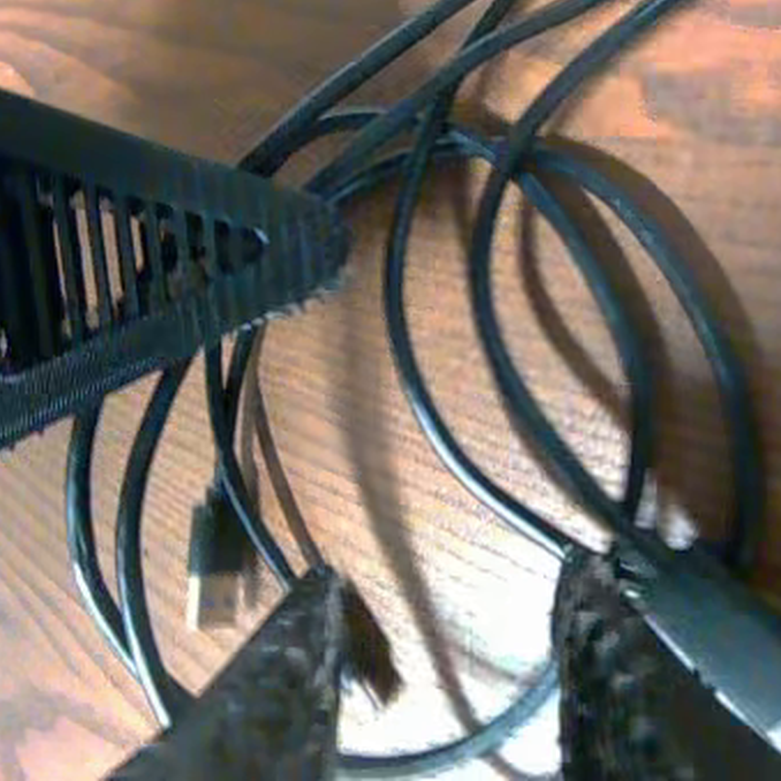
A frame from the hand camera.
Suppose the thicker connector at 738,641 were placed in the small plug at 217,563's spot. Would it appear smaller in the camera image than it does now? yes
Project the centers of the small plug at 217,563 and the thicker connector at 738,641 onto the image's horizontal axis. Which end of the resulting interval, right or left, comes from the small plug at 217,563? left
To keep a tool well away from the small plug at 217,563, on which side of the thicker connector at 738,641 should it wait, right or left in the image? right
